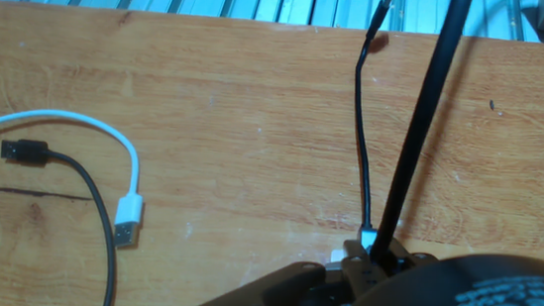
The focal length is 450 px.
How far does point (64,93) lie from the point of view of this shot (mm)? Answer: 339
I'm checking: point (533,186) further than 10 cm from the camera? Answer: Yes.
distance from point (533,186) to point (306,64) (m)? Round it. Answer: 0.17
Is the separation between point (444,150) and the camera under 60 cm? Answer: Yes.
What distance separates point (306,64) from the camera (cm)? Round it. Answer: 33
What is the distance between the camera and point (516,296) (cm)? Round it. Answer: 8
